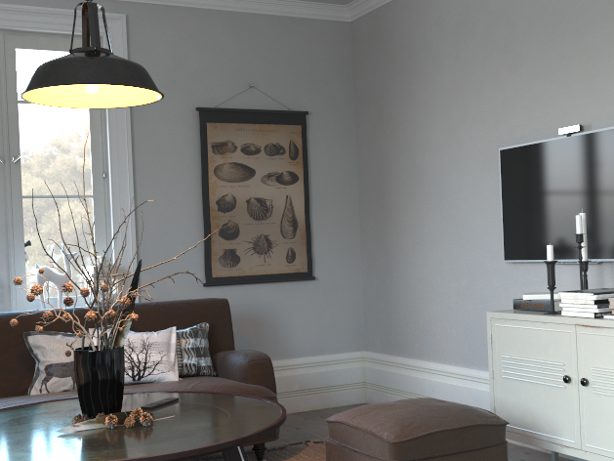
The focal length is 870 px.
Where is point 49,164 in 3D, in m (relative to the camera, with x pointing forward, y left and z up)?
(5.17, 1.53, 0.39)

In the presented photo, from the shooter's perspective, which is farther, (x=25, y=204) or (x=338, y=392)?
(x=338, y=392)

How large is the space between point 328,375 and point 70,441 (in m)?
3.18

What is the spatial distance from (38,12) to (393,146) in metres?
2.30

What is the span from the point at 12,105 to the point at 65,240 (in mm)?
839

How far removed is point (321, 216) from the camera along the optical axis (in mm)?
5916

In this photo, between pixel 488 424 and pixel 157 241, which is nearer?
pixel 488 424

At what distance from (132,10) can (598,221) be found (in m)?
3.09

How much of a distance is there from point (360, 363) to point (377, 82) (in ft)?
6.30

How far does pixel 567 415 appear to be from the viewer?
3517mm

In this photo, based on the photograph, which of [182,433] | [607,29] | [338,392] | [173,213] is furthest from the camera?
[338,392]

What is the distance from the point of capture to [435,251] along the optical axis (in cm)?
523

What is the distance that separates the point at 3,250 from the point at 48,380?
1.11 metres

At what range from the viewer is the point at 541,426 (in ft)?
12.0

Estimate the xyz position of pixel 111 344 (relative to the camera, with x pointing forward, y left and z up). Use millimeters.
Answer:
(3149, 709, -414)

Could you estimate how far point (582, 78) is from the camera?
411cm

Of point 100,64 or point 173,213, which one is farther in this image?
point 173,213

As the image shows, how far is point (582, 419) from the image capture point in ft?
11.3

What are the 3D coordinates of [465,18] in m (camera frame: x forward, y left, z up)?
(4.91, -0.89, 1.20)

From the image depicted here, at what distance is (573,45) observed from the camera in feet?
13.6

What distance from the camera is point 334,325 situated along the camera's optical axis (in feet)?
19.4

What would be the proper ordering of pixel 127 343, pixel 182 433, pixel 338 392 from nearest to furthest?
pixel 182 433, pixel 127 343, pixel 338 392

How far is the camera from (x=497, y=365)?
154 inches
